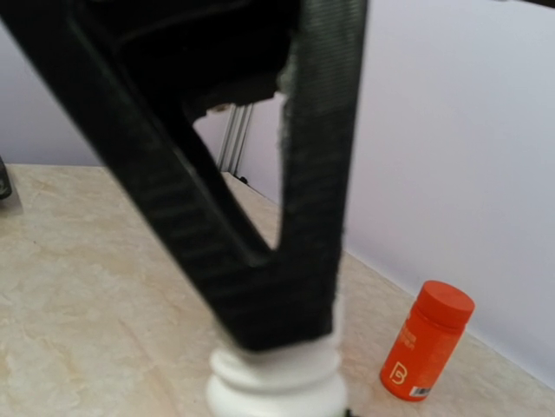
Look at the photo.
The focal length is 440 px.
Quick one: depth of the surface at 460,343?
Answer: About 0.52 m
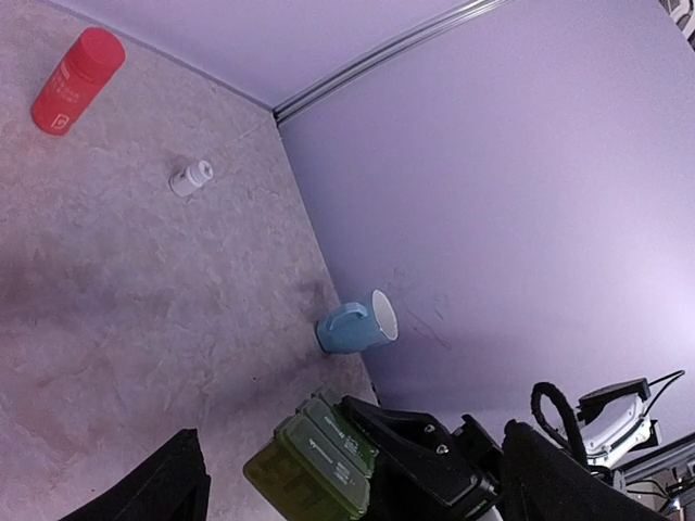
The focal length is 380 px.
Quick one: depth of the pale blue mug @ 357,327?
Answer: About 0.56 m
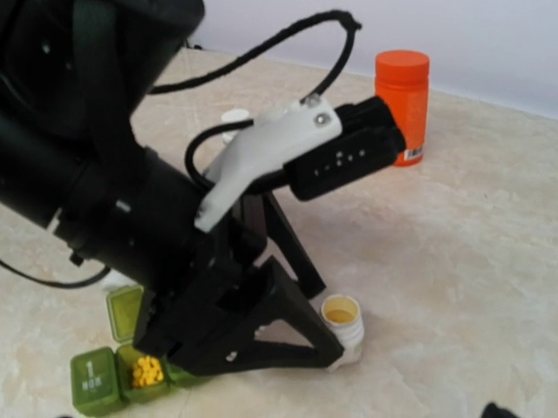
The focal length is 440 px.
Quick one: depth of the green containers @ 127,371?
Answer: About 0.27 m
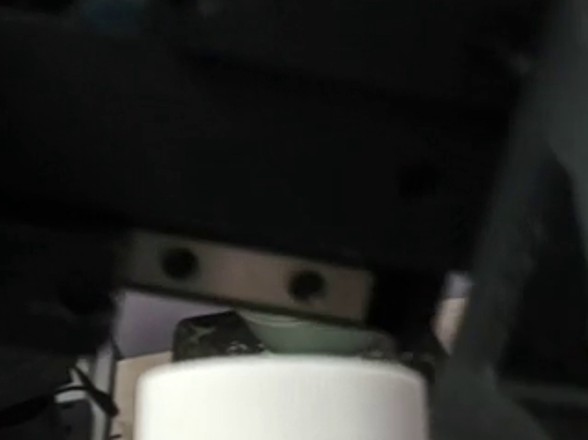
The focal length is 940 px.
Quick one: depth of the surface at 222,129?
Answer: About 0.13 m
